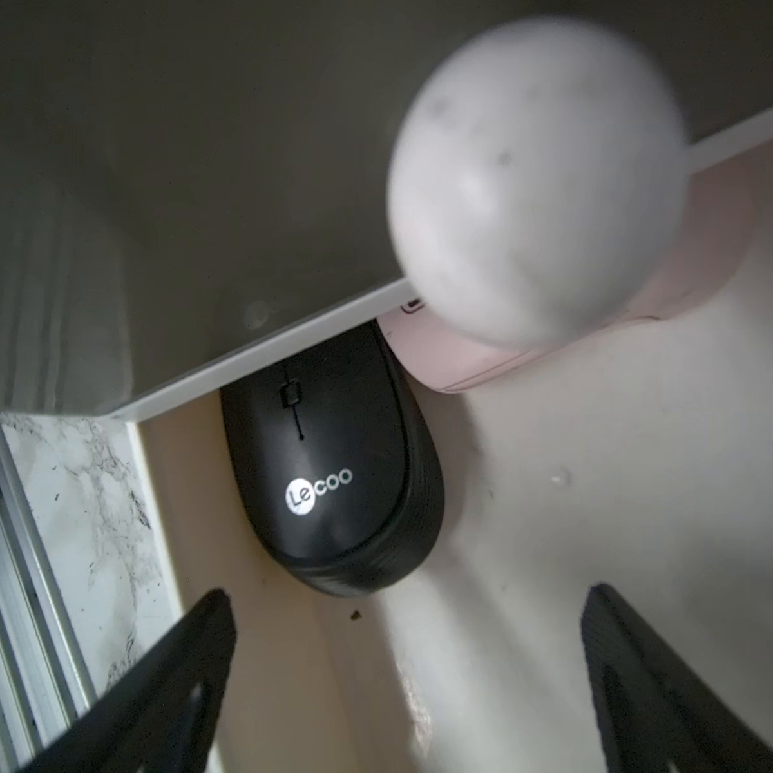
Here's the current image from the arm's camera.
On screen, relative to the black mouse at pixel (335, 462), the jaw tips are lower.
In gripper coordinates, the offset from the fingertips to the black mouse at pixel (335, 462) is 22 mm left, 2 mm up and 51 mm forward.
